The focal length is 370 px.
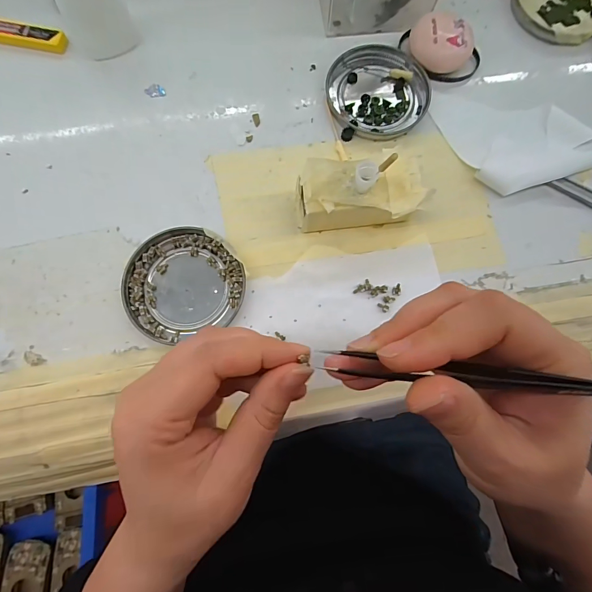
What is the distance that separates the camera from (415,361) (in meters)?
0.129

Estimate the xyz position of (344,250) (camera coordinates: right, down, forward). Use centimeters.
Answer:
(3.4, -3.2, 26.0)

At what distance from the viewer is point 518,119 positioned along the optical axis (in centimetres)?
28.7

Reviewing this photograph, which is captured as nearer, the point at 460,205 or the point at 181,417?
the point at 181,417

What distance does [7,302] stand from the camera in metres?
0.249

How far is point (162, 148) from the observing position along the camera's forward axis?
0.276 meters

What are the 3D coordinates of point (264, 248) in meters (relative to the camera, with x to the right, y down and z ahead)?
(-0.023, -0.034, 0.260)

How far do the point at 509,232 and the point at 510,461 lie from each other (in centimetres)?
18.9

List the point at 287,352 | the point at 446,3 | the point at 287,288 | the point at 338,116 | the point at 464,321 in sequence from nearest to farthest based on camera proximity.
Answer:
the point at 464,321
the point at 287,352
the point at 287,288
the point at 338,116
the point at 446,3

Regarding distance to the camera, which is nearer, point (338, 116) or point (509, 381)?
point (509, 381)

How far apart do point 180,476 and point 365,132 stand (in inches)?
10.24

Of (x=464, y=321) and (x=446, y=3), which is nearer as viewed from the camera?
(x=464, y=321)

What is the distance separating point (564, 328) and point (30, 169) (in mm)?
397

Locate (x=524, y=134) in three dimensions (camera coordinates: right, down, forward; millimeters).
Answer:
(178, -125, 284)

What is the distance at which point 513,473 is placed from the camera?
0.140 m

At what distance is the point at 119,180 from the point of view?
0.888ft

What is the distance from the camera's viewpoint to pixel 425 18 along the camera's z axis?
11.09 inches

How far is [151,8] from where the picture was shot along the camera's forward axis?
11.46 inches

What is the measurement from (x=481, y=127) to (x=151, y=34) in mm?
272

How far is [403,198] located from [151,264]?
0.176 m

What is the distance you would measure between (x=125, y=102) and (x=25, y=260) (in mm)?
140

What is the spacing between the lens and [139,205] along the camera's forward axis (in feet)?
0.873

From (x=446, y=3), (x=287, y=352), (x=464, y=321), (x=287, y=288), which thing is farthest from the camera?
(x=446, y=3)
